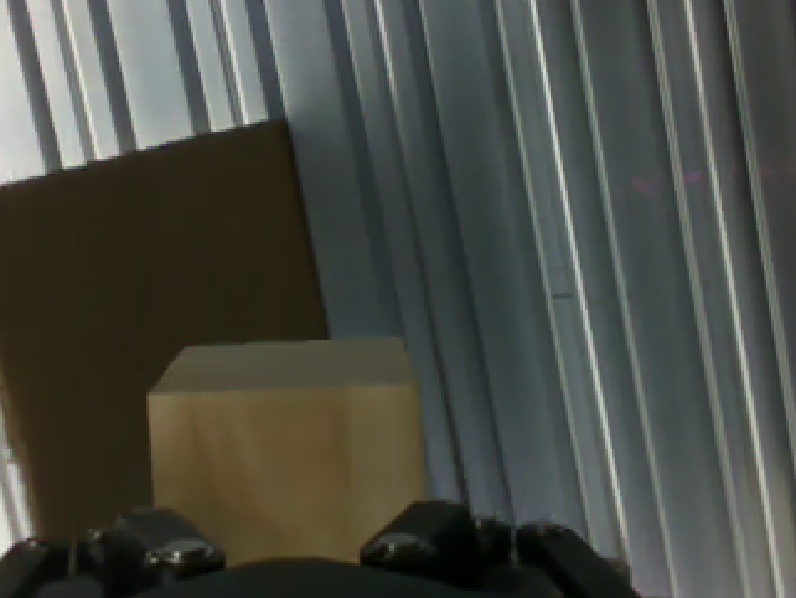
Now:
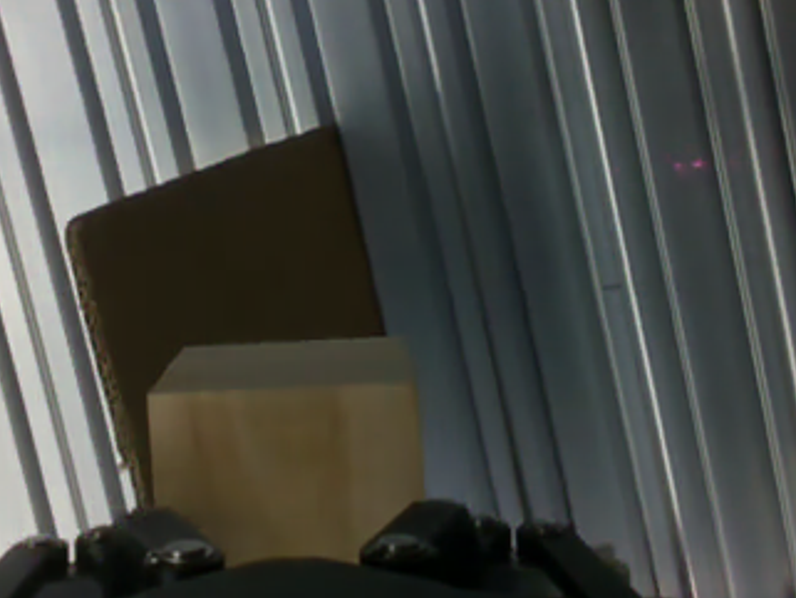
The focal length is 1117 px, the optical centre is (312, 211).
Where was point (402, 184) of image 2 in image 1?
[352, 183]
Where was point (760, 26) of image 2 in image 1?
[724, 35]
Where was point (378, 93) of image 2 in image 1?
[329, 87]
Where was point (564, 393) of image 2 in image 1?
[511, 404]
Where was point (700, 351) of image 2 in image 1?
[652, 366]
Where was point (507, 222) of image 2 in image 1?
[458, 226]
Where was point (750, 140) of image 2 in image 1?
[710, 152]
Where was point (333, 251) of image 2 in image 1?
[274, 249]
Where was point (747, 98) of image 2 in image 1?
[709, 108]
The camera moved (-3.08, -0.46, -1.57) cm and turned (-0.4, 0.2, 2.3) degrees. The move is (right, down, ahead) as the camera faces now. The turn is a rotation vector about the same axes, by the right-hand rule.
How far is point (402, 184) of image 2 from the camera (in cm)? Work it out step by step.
Same point in image 1: (352, 183)
Lens distortion: small
Without the rotation = (352, 183) rotated by (0.4, -0.2, -2.3) degrees = (347, 174)
Shift in x = 347 - 402 = -55 px
Pixels from centre = 347 - 312 = 35 px
Depth = (focal length * move right - pixels from centre * move ahead) / shift = (1117 * (-3.08) - 35 * (-1.57)) / (-55) = (-3440.36 - (-54.95)) / (-55) = -3385.41 / (-55) = 61.6 cm
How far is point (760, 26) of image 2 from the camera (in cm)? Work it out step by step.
Same point in image 1: (724, 35)
Lens distortion: small
Without the rotation = (724, 35) rotated by (0.4, -0.2, -2.3) degrees = (713, 11)
Shift in x = 713 - 760 = -47 px
Pixels from centre = 713 - 312 = 401 px
Depth = (focal length * move right - pixels from centre * move ahead) / shift = (1117 * (-3.08) - 401 * (-1.57)) / (-47) = (-3440.36 - (-629.57)) / (-47) = -2810.79 / (-47) = 59.8 cm
